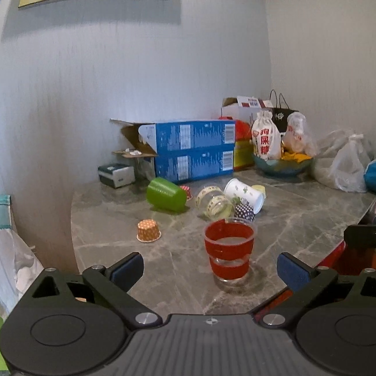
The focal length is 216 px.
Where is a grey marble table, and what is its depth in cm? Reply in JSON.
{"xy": [301, 223], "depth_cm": 43.8}
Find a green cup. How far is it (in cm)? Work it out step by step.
Position in the image: (166, 195)
Endpoints: (146, 188), (186, 203)
Span in pixels = √((186 - 146)² + (203 - 188)²) = 43 px
Actual span ≈ 10.1 cm
Distance = focal length · actual span / span in pixels = 216 · 10.1 / 43 = 50.7 cm
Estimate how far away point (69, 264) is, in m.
0.771
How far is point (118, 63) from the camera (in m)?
0.645
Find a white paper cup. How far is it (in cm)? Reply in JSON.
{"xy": [244, 195], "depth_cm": 46.7}
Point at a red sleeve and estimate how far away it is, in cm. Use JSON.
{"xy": [229, 251], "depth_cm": 25.9}
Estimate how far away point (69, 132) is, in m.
0.636
